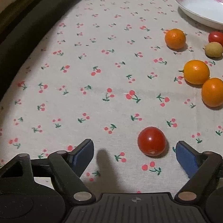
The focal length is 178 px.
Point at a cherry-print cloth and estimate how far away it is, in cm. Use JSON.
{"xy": [89, 75], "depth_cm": 23.9}
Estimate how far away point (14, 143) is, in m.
0.176
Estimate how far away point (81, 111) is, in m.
0.207
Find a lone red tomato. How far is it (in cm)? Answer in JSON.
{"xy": [152, 141], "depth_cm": 16.6}
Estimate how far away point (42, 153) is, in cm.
17.4
